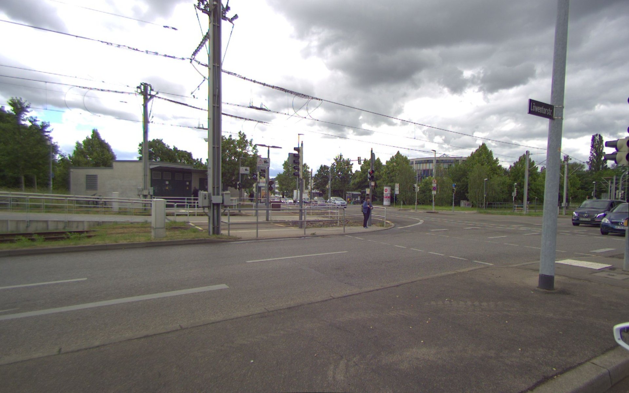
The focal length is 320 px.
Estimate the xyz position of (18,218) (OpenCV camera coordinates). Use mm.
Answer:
(-11720, 759, 12683)

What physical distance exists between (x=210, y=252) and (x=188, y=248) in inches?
34.2

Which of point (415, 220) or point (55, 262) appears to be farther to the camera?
point (415, 220)

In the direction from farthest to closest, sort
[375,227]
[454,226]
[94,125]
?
[94,125] → [454,226] → [375,227]

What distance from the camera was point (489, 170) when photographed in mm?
54840

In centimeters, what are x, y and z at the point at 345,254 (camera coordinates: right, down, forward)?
(75, 138, 835)

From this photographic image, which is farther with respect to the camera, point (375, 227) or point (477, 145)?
point (477, 145)

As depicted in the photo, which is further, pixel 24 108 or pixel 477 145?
pixel 477 145

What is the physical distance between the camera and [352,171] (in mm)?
76850

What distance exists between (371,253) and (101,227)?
10993mm

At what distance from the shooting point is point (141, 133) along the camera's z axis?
21.8m

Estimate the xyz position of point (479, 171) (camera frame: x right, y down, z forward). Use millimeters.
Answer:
(27838, -4501, 55292)

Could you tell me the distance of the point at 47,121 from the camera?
2624cm

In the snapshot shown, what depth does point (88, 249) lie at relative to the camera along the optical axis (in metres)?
8.18

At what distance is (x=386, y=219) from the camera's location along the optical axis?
818 inches

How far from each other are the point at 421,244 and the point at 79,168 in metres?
30.8

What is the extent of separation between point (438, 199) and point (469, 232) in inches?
1730

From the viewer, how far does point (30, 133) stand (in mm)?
28836

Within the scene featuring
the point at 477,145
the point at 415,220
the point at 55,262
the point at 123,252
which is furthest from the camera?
the point at 477,145

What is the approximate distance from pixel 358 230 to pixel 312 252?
5.70m

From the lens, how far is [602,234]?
1425cm

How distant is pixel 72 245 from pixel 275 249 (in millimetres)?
5105

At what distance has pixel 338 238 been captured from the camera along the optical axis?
11139 millimetres
